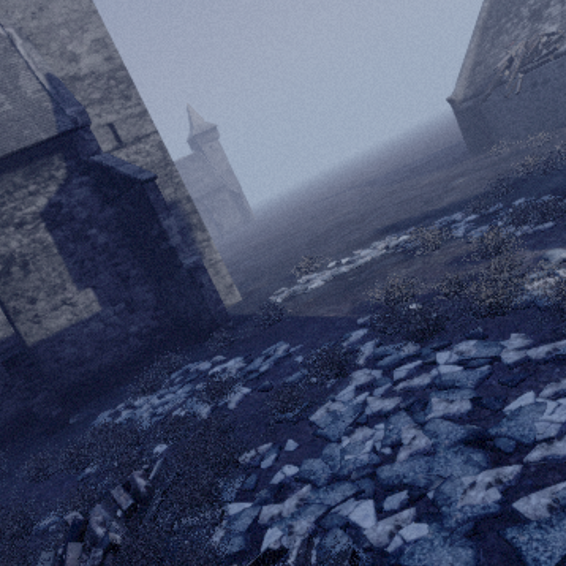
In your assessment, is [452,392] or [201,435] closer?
[452,392]

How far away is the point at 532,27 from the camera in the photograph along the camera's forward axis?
2387 cm

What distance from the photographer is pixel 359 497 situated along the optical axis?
16.0 feet

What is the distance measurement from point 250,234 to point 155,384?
4166cm

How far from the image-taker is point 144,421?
32.6 feet

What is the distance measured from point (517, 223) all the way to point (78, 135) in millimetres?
11534

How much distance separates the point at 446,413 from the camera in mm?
5546

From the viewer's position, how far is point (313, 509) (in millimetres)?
4913

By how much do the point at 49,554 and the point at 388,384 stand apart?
4818 mm

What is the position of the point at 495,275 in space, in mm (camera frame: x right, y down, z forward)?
(3520, -89, 8597)

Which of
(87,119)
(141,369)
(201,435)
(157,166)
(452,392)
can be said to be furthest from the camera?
(157,166)

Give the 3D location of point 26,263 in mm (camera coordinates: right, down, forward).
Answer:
(-6992, -507, 13512)

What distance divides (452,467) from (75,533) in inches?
169

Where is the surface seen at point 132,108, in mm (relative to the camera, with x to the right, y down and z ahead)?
(-5087, -5807, 17173)

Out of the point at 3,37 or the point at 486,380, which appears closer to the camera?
the point at 486,380

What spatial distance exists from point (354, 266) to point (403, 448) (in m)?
9.92

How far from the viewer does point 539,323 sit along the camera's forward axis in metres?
6.42

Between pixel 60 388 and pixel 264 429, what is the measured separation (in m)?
8.75

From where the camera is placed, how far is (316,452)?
20.0 feet

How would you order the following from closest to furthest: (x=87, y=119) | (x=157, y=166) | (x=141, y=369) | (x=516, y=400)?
(x=516, y=400) < (x=87, y=119) < (x=141, y=369) < (x=157, y=166)

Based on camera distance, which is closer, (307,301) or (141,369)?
(307,301)

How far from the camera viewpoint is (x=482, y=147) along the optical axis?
87.4ft

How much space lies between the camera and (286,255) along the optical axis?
969 inches
